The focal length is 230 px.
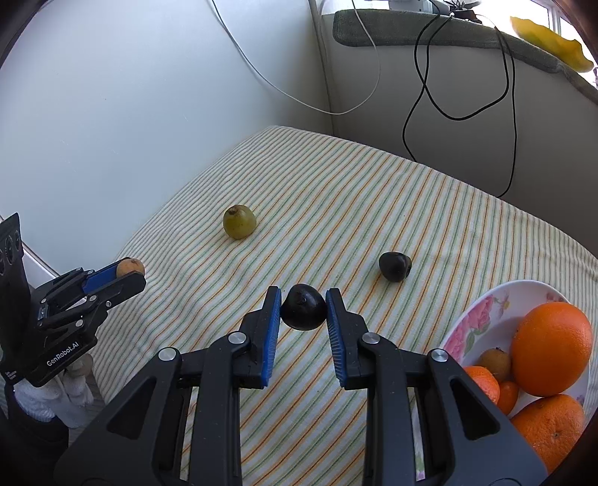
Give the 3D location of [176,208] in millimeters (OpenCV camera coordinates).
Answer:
(-166, -37, 283)

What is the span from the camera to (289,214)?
230mm

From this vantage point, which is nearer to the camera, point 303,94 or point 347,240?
point 347,240

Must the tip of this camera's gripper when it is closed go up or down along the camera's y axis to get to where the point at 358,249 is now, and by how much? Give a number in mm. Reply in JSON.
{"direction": "up", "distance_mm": 25}

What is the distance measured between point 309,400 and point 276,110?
43.1 cm

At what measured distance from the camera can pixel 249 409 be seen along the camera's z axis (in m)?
0.123

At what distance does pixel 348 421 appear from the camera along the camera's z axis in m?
0.108

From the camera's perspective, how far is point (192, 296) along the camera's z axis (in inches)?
7.54

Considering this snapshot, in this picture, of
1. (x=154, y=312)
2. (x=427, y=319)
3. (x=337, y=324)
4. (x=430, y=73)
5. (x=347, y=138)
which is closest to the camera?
(x=337, y=324)

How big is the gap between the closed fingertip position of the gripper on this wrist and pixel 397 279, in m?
0.075

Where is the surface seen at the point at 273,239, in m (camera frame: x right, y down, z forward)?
(-0.024, 0.004, 0.216)

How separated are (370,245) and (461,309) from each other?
0.309ft

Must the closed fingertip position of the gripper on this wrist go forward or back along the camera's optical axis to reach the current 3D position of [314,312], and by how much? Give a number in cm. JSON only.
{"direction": "back", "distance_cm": 2.2}

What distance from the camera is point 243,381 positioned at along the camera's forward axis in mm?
65

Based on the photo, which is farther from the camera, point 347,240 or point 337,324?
point 347,240

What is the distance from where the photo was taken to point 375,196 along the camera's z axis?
0.720ft

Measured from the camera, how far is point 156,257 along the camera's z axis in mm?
235

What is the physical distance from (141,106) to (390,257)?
1.087 ft

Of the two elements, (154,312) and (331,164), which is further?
(331,164)

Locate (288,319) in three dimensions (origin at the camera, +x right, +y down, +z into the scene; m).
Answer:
(-0.005, 0.042, 0.109)

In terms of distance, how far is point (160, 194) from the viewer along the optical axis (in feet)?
0.966

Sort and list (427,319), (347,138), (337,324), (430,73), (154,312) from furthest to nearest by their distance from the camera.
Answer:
(347,138)
(430,73)
(154,312)
(427,319)
(337,324)

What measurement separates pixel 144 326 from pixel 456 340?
0.848 feet

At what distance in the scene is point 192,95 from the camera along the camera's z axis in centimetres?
26.0

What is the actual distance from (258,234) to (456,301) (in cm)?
18.8

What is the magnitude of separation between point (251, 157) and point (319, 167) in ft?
0.357

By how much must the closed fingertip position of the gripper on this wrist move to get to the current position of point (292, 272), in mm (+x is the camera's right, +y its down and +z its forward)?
(-6, -6, 61)
